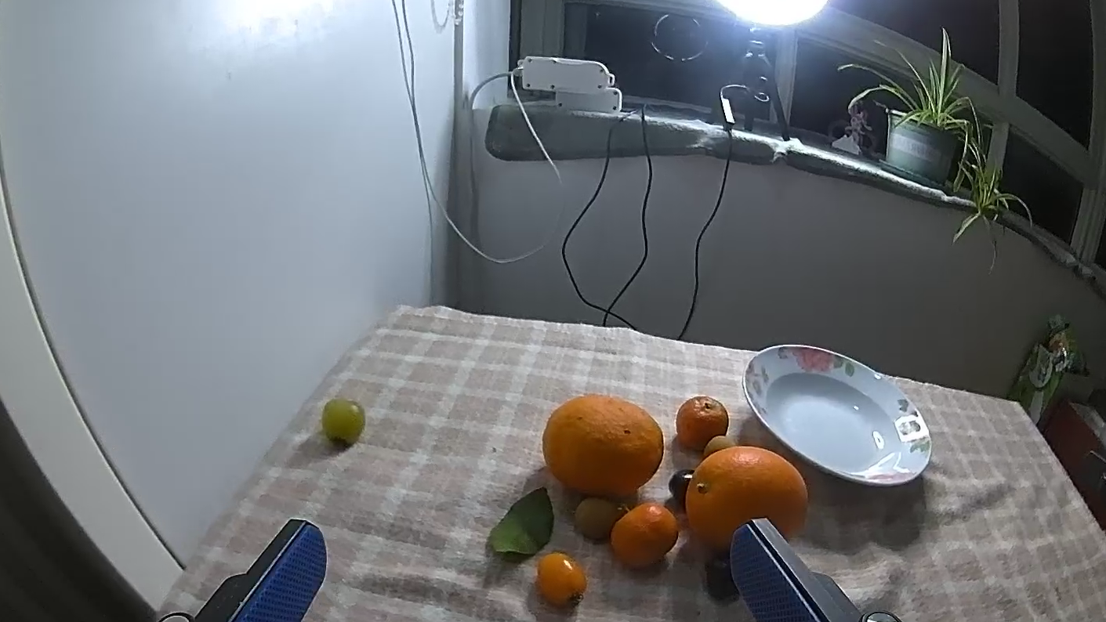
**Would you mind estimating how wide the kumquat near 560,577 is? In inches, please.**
1.1 in

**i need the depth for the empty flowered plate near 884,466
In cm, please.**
30.0 cm

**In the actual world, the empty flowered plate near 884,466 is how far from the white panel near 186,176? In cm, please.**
52.6 cm

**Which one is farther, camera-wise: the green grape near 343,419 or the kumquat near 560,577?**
the green grape

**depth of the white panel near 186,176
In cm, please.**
21.6 cm

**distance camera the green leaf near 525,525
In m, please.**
0.279 m

